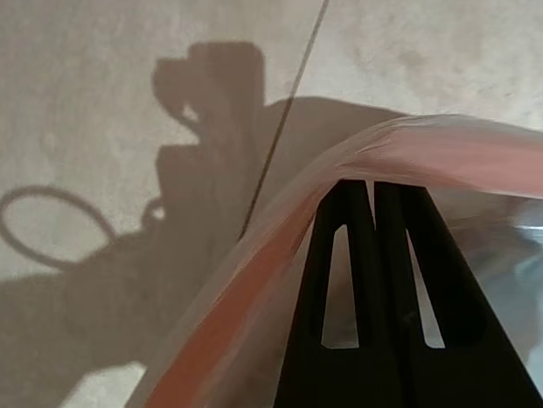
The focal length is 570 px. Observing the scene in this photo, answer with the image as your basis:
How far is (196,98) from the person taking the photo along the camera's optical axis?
0.421m

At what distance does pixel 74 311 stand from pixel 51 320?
18 mm

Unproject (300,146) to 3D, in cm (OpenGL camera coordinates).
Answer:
(2.1, 4.2, -41.6)

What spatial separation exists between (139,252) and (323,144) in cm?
15.6

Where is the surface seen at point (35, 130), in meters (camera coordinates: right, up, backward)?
(-0.171, 0.054, -0.426)

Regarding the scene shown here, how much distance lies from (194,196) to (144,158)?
45 mm

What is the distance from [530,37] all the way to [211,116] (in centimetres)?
24.1

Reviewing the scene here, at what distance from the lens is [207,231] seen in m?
0.422

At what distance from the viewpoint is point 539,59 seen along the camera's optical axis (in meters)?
0.400

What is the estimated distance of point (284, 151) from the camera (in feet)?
1.370

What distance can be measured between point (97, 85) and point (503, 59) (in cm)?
29.6

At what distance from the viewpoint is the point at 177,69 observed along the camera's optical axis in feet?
1.382

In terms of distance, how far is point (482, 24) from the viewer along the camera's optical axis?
40.3cm

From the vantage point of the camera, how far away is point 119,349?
42.4 centimetres

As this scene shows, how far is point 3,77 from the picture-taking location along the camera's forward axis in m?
0.426

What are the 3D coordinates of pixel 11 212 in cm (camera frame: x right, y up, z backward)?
(-18.7, -0.6, -42.7)

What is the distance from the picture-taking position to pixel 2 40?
426mm

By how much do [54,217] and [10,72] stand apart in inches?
4.32
